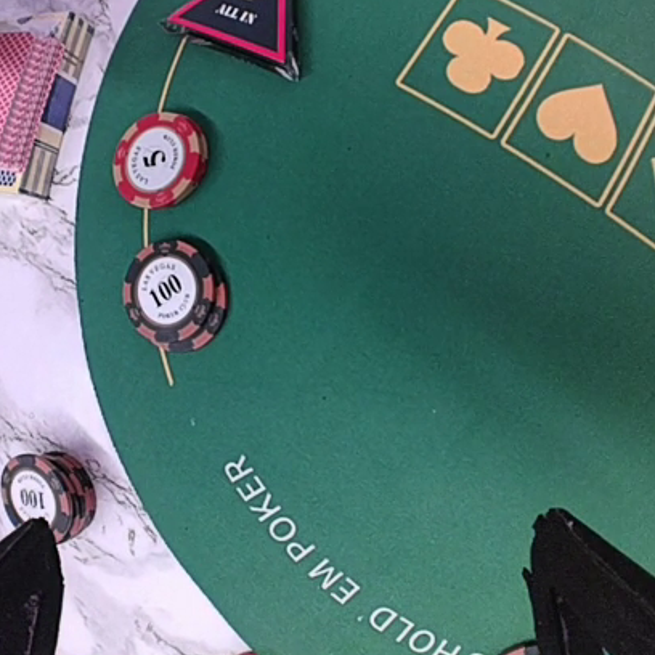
Q: If the wrist camera were remounted upside down, on which side of the red chip at 158,161 would the gripper show up in its photos, right or left?
A: left
Q: With a gradient filter shading the upper part of the frame, which of the red chip at 158,161 or the black chip at 174,292 receives heavier shading?
A: the red chip
Q: If something struck the black chip at 174,292 on its right as seen in the photo, would the black chip at 174,292 move toward the middle or the edge of the frame?
A: the edge
Q: Suppose the image is rotated 180 degrees. Which of the black chip at 174,292 or the red chip at 158,161 would end up nearer the bottom edge?
A: the red chip
Q: Would you disagree or agree that, from the camera's view, the red chip at 158,161 is not on the gripper's left?
A: disagree
